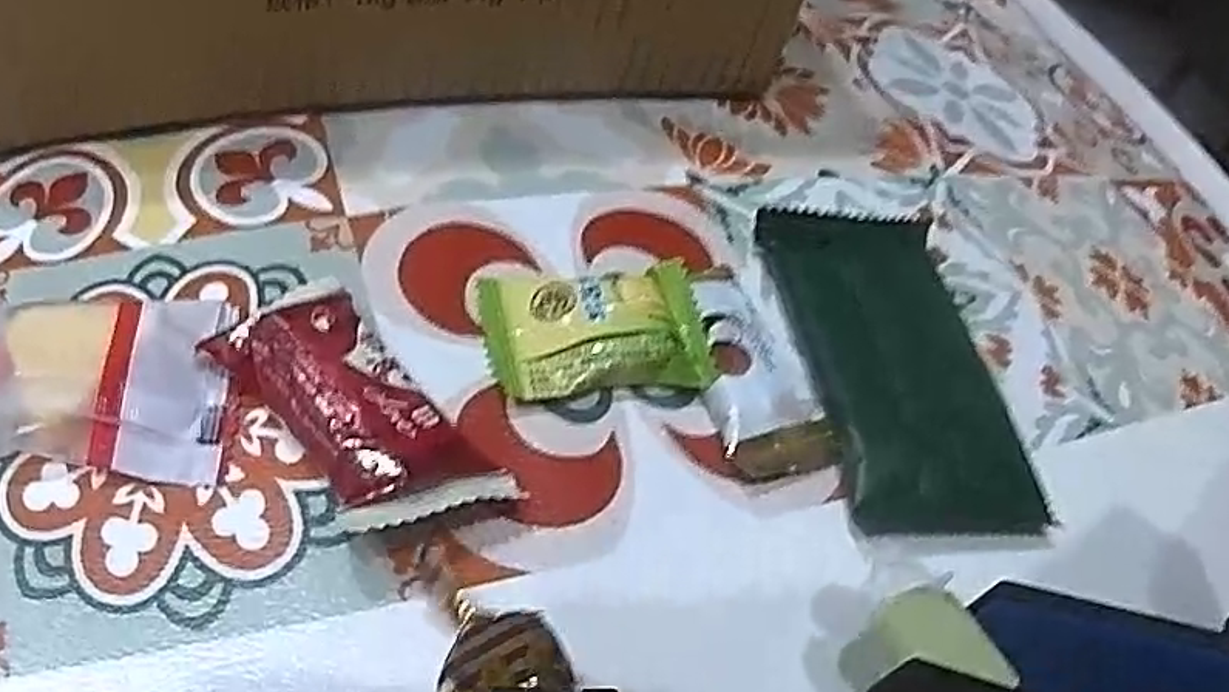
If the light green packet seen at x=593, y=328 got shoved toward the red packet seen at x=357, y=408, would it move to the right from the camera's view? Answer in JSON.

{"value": "no"}

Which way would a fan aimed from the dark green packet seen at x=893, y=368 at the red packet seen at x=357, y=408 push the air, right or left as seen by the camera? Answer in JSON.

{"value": "left"}

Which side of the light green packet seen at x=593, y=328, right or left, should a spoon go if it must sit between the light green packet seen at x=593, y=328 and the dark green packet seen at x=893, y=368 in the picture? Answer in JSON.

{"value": "right"}

